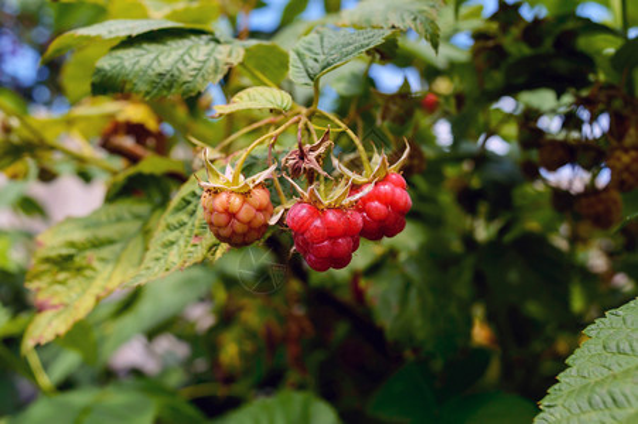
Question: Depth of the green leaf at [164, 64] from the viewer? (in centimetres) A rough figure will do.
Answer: ~20 centimetres

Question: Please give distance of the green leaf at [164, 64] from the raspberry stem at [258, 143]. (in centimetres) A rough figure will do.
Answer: ~5 centimetres

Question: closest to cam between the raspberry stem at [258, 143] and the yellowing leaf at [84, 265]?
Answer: The raspberry stem

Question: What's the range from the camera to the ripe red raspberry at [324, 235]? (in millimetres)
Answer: ~162 millimetres

